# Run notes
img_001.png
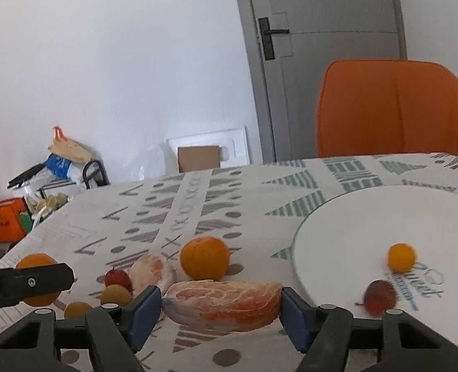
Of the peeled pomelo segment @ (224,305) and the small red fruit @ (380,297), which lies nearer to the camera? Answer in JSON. {"estimate": "peeled pomelo segment"}
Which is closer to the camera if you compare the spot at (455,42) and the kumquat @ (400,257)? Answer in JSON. {"estimate": "kumquat @ (400,257)"}
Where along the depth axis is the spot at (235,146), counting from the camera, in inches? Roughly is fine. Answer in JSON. {"estimate_in": 67}
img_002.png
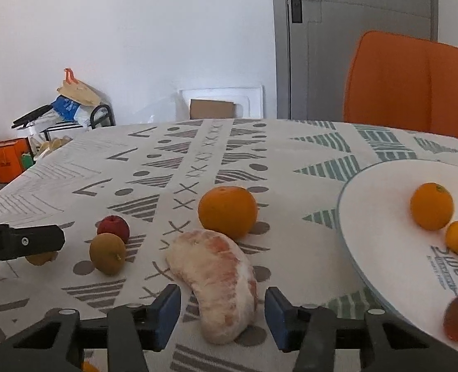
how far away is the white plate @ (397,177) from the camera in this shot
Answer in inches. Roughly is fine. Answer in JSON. {"estimate_in": 9}
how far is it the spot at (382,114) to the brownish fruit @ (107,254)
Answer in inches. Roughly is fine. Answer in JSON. {"estimate_in": 24}
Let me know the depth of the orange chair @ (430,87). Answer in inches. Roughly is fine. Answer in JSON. {"estimate_in": 24}
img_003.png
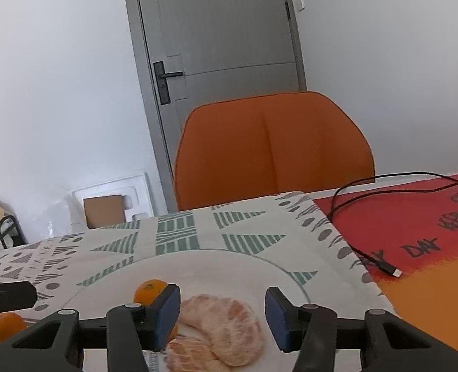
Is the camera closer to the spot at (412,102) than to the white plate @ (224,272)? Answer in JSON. {"estimate": false}
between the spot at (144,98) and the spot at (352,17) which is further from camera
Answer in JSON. {"estimate": "spot at (144,98)"}
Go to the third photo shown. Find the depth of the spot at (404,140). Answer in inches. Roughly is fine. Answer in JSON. {"estimate_in": 35}
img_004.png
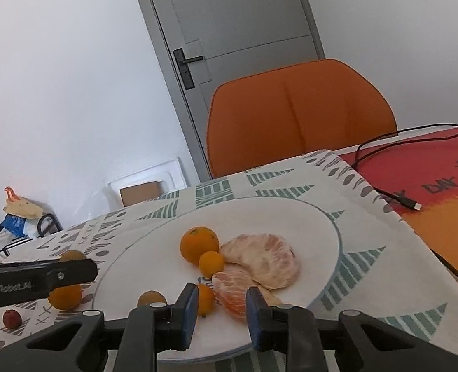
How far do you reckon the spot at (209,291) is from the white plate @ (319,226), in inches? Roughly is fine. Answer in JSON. {"estimate_in": 4}
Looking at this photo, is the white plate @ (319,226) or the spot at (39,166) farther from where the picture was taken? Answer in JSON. {"estimate": "spot at (39,166)"}
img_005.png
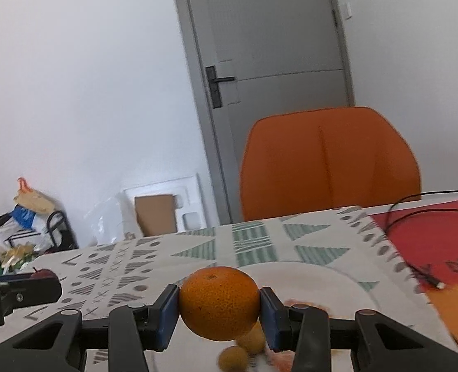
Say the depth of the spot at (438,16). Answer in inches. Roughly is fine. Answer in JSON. {"estimate_in": 27}
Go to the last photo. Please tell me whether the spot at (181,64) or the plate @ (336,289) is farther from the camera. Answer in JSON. {"estimate": "spot at (181,64)"}
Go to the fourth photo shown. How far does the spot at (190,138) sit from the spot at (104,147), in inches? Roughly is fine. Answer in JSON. {"estimate_in": 20}
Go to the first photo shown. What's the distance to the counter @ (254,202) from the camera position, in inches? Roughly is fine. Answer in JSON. {"estimate_in": 15}
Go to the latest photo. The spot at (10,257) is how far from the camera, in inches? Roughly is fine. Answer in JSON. {"estimate_in": 64}
